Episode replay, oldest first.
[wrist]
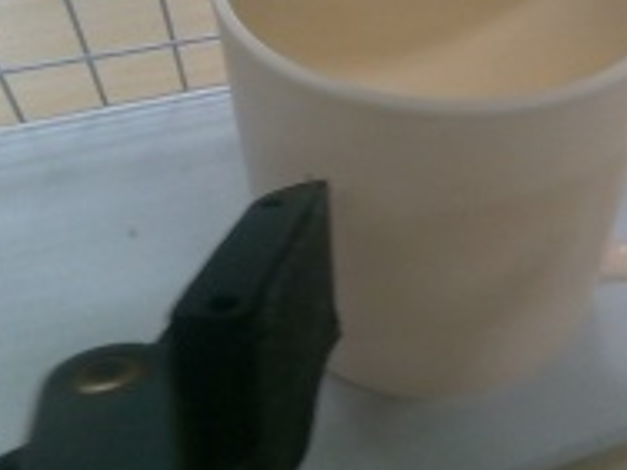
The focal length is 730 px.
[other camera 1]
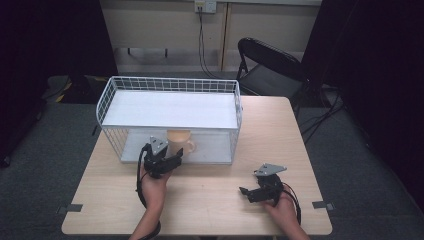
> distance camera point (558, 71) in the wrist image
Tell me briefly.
Somewhere near 17 cm.
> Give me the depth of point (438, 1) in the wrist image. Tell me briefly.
I'd estimate 18 cm.
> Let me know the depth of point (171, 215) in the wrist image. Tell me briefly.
About 22 cm from the camera.
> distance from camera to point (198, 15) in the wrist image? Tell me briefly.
Close to 31 cm.
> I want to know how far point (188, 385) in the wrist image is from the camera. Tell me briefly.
It's roughly 7 cm from the lens.
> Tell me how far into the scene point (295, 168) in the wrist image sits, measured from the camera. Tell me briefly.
Its depth is about 11 cm.
